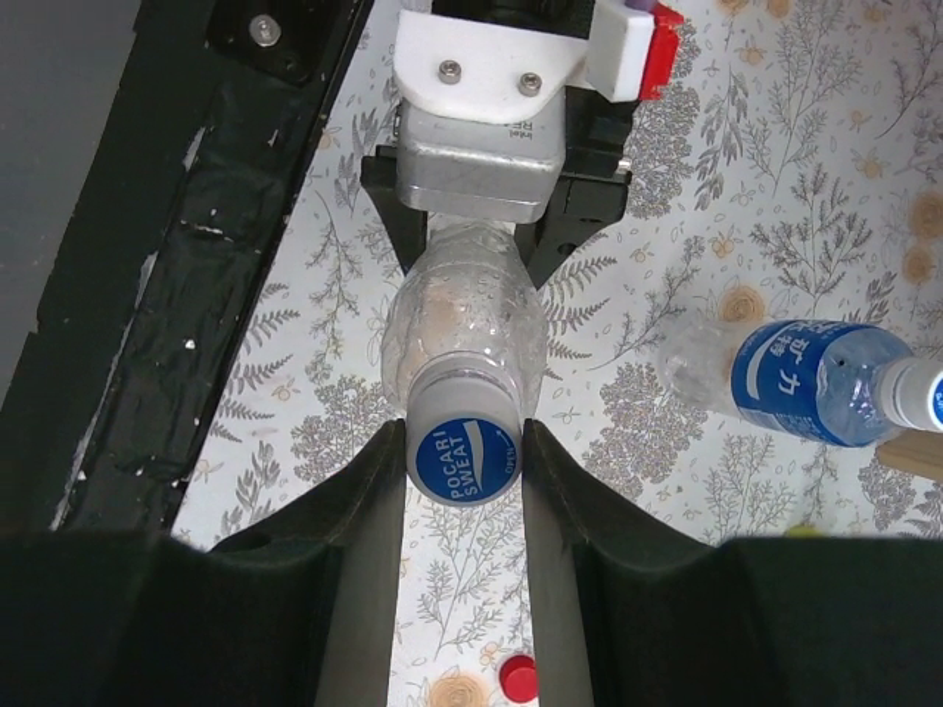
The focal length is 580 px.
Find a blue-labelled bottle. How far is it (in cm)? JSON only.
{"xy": [843, 383], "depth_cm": 26.9}
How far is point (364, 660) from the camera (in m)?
0.089
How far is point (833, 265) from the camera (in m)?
0.454
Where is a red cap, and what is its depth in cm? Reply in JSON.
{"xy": [519, 670], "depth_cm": 42.8}
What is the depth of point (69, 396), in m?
0.376
